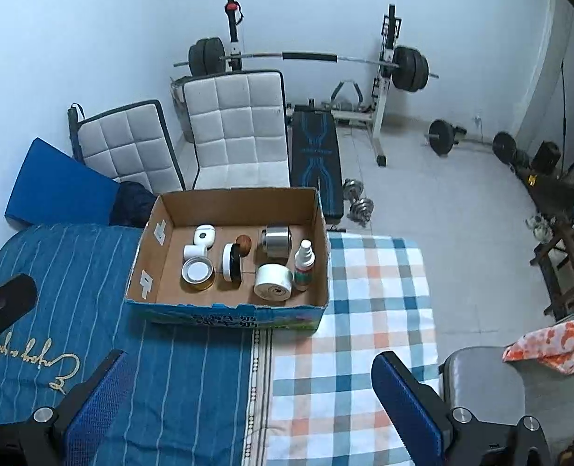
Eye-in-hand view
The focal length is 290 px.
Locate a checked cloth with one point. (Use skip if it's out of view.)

column 352, row 374

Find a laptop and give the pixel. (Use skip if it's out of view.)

skip

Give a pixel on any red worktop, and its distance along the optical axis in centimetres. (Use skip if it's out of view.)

skip

